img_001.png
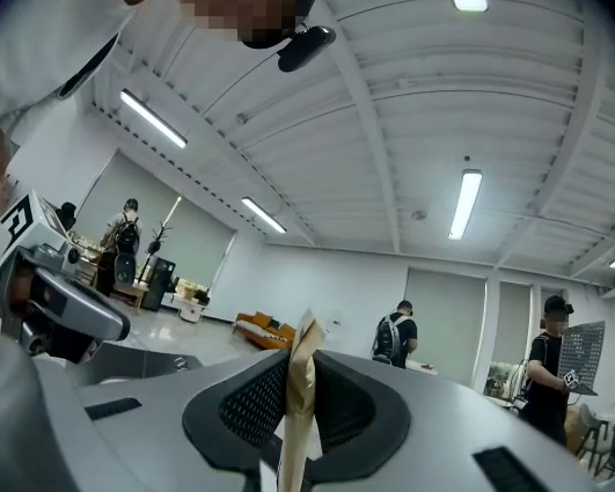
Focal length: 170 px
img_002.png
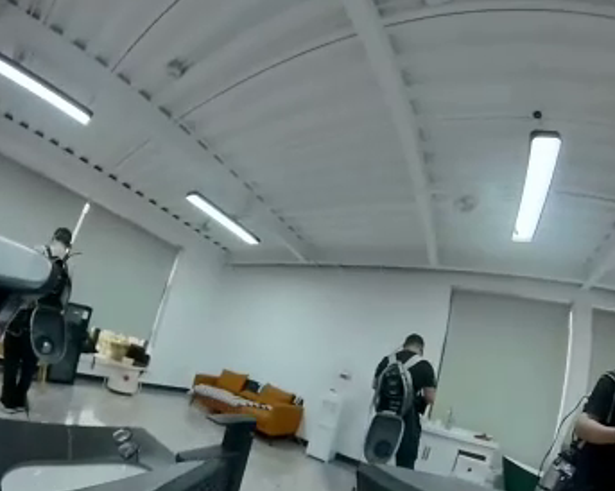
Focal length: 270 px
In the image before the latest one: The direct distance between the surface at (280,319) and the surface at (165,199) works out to three hundred ninety-three centimetres.
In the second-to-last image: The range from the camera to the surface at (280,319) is four hundred twelve centimetres.
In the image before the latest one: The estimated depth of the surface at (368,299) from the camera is three hundred forty-four centimetres.
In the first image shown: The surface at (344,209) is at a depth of three hundred four centimetres.
